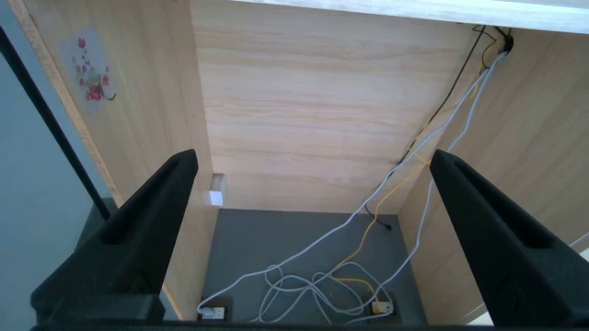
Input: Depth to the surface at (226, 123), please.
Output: Approx. 891 millimeters.
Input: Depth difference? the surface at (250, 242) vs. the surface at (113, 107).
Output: Approx. 728 millimeters.
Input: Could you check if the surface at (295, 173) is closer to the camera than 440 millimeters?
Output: No.
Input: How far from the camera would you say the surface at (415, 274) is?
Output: Approx. 1091 millimeters.
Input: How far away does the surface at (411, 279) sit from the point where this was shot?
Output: Approx. 1087 millimeters.
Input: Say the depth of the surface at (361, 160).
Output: Approx. 1022 millimeters.
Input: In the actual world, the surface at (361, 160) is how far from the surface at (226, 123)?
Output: Approx. 444 millimeters.
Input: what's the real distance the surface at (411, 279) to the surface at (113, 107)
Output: Approx. 1044 millimeters.
